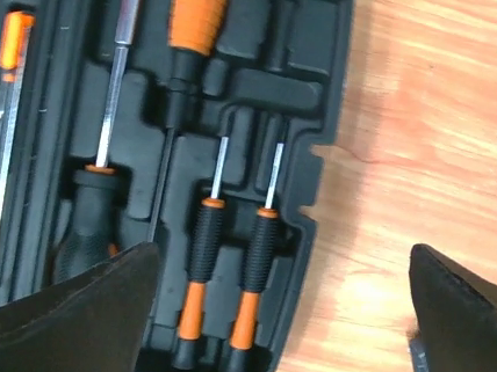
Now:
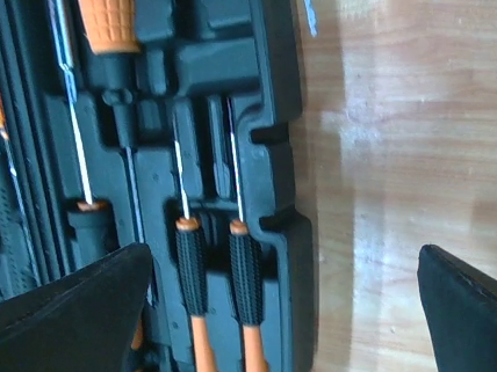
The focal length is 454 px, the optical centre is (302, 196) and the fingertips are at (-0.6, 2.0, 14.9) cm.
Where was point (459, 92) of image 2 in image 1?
[424, 157]
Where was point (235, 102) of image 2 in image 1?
[292, 122]
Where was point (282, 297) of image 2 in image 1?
[293, 271]
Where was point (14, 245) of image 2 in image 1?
out of view
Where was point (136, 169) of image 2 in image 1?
[174, 149]
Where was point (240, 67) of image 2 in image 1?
[299, 100]
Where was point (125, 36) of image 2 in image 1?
[208, 43]
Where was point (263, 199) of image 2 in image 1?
[305, 196]
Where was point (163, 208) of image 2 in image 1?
[191, 186]
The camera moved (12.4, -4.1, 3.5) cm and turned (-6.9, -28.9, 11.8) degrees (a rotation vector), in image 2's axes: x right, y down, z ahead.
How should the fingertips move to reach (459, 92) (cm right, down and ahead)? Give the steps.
In image 1: (424, 157)
Lens distortion: small
With the camera's turn undone = (424, 157) rotated by (6.9, 28.9, -11.8) degrees = (722, 14)
Parallax in x = 722 - 459 = 263 px
Pixels from centre = 722 - 302 = 420 px
Depth = (focal length * move right - pixels from centre * move ahead) / parallax = (454 * 12.4 - 420 * 3.5) / 263 = (5629.6 - 1470) / 263 = 4159.6 / 263 = 15.8 cm
Right of the camera = (x - centre x) * depth / focal length = (459 - 302) * 15.8 / 454 = 5.5 cm
Down from the camera = (y - centre y) * depth / focal length = (92 - 196) * 15.8 / 454 = -3.6 cm
Offset = (right, down, depth) - fingertips = (5.5, -3.6, 15.8) - (-0.6, 2.0, 14.9) = (6.1, -5.6, 0.9) cm
If I closed now, would that point be between the fingertips? no
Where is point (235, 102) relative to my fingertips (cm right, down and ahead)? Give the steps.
In image 1: (292, 122)
Lens distortion: small
With the camera's turn undone = (292, 122) rotated by (6.9, 28.9, -11.8) degrees = (517, 29)
Parallax in x = 517 - 235 = 282 px
Pixels from centre = 517 - 302 = 215 px
Depth = (focal length * move right - pixels from centre * move ahead) / parallax = (454 * 12.4 - 215 * 3.5) / 282 = (5629.6 - 752.5) / 282 = 4877.1 / 282 = 17.3 cm
Right of the camera = (x - centre x) * depth / focal length = (235 - 302) * 17.3 / 454 = -2.6 cm
Down from the camera = (y - centre y) * depth / focal length = (102 - 196) * 17.3 / 454 = -3.6 cm
Offset = (right, down, depth) - fingertips = (-2.6, -3.6, 17.3) - (-0.6, 2.0, 14.9) = (-2.0, -5.6, 2.4) cm
If I closed now, would that point be between the fingertips? no
